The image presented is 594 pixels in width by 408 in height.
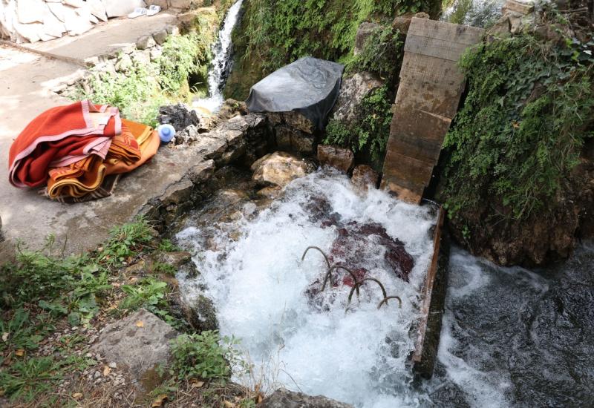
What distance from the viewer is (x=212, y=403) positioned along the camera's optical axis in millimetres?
2941

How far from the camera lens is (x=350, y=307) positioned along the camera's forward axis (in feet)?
14.5

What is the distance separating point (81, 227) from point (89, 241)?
0.31m

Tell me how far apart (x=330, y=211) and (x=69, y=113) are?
4059 millimetres

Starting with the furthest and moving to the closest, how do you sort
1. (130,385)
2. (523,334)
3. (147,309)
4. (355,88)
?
(355,88) → (523,334) → (147,309) → (130,385)

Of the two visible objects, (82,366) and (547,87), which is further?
(547,87)

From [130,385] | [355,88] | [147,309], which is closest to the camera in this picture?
[130,385]

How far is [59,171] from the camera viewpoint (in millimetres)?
4895

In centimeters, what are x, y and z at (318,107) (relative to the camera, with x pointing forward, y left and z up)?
(636, -36, 165)

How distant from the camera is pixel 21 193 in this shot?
5031 mm

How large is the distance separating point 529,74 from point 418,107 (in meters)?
1.51

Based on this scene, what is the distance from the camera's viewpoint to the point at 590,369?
4047 mm

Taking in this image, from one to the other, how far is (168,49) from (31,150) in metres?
4.69

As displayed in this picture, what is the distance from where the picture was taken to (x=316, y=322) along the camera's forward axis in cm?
431

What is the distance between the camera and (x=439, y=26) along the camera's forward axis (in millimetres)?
5113

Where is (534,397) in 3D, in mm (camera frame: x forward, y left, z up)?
(3863, -2483, -2018)

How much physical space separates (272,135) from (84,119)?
10.1 ft

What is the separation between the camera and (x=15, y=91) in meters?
6.92

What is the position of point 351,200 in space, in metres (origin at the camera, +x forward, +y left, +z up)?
(6.01, -0.89, 0.05)

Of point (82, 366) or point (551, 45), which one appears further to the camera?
point (551, 45)

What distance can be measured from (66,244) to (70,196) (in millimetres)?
914

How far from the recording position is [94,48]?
8016mm

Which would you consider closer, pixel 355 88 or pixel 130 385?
pixel 130 385
